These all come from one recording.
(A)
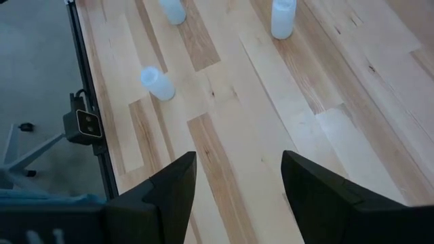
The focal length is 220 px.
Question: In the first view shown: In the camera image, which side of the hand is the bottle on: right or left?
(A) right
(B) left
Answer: (A) right

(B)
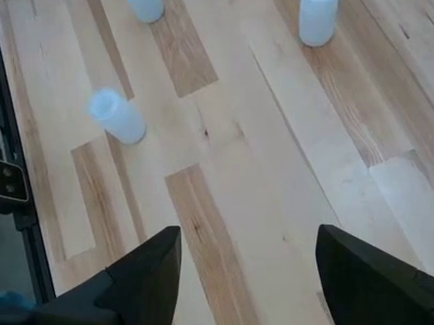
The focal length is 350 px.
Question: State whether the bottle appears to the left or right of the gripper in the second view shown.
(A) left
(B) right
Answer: (A) left

